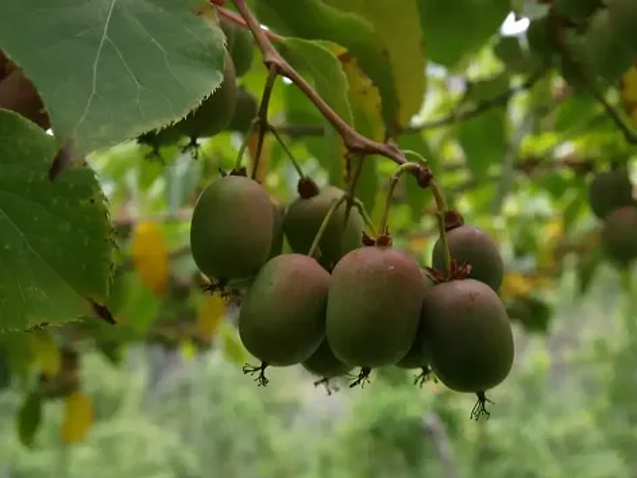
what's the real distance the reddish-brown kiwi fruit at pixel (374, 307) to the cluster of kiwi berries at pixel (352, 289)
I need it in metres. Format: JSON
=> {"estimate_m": 0.007}
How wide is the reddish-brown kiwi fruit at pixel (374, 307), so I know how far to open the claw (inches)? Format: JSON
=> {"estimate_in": 0.9}
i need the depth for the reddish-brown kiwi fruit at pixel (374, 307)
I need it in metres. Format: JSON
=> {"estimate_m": 0.312}
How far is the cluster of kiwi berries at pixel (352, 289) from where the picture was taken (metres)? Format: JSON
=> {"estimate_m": 0.315}
